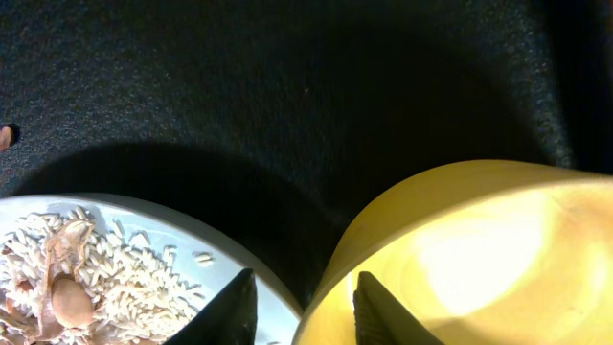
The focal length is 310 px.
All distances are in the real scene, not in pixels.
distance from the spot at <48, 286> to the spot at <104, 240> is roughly 3.6 centimeters
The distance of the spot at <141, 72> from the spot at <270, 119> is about 4.7 centimeters.
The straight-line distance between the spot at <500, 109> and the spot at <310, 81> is 6.1 centimeters.
